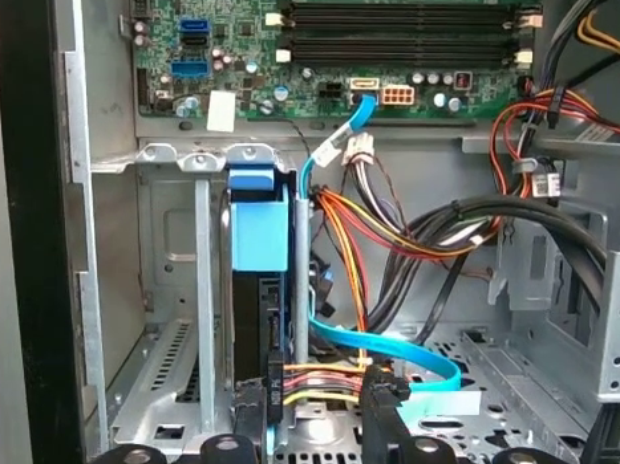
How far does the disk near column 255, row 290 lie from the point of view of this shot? ~20.8 centimetres
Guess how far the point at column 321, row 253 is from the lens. ~36.0 centimetres
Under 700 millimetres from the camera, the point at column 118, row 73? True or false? true
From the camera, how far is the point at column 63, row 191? ~17.5 centimetres
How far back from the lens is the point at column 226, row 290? ~21.2 centimetres
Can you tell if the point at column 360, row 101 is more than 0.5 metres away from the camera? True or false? false
